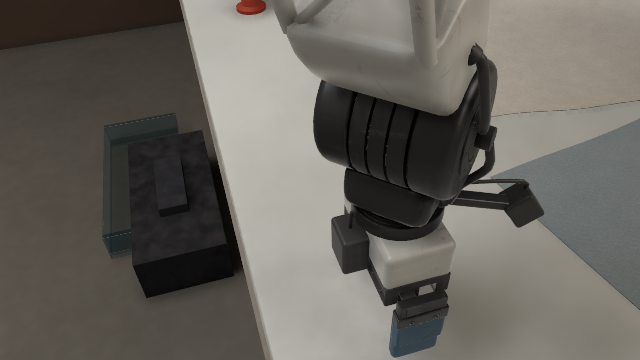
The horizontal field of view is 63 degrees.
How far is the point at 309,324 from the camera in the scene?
0.48 metres

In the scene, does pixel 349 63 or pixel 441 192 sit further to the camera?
pixel 441 192

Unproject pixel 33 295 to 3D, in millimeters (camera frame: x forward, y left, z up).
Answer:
(1430, 782, -315)

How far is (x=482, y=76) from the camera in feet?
0.87

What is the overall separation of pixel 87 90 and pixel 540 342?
2159mm

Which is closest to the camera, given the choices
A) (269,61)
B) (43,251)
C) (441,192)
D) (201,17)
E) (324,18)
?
(324,18)

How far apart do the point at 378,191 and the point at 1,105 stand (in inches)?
88.53

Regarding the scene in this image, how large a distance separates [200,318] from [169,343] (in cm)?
9.7

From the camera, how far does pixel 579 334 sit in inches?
18.30

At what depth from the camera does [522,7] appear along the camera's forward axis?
0.95 meters

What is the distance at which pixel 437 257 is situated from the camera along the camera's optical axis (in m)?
0.37

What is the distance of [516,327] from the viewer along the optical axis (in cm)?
47.2

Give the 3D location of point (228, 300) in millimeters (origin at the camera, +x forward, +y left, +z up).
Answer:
(1399, 244, -322)

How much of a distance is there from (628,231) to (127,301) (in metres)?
1.23

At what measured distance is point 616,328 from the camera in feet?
1.53

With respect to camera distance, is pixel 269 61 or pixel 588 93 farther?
pixel 269 61

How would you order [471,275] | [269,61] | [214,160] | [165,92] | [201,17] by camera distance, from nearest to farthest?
1. [471,275]
2. [269,61]
3. [201,17]
4. [214,160]
5. [165,92]

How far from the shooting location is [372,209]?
362mm

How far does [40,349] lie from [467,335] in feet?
3.98

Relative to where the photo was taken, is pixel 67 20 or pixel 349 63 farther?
pixel 67 20

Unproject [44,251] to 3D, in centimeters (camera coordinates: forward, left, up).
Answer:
(154.6, 81.3, -21.1)

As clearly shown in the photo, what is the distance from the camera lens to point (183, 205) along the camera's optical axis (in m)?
1.44

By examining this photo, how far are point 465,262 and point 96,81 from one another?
2.11 m
